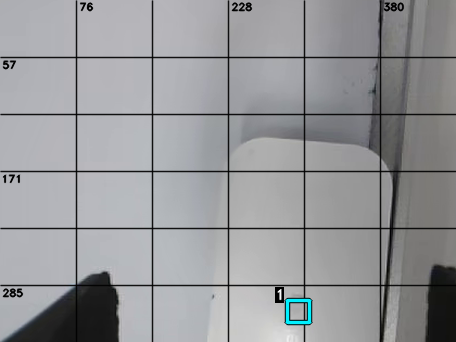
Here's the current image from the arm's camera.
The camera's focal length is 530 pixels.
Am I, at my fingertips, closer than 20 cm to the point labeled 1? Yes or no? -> Yes
